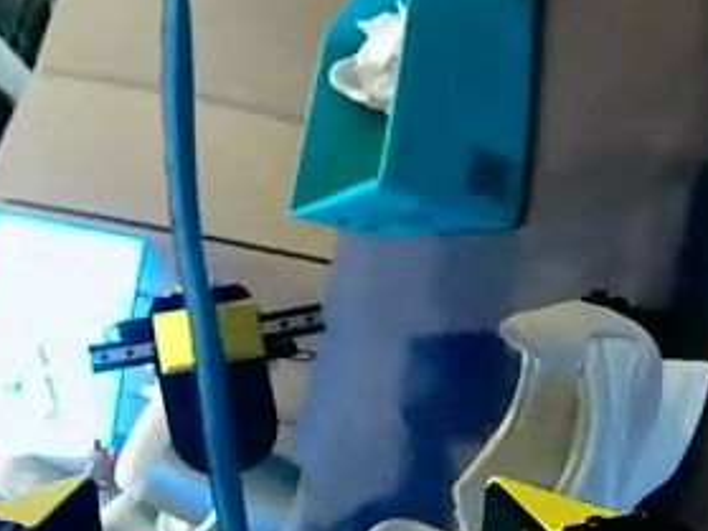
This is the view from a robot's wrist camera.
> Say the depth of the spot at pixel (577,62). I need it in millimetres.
I'd estimate 420 mm.
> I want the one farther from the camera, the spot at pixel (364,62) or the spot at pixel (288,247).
It would be the spot at pixel (288,247).
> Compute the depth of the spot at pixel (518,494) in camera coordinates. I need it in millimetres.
Approximately 95 mm.
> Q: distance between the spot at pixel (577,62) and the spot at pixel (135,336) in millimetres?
Close to 413 mm.
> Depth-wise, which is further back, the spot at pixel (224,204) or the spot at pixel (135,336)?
The spot at pixel (224,204) is further.
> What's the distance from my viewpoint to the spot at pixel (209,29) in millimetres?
Somewhere near 2171 mm.
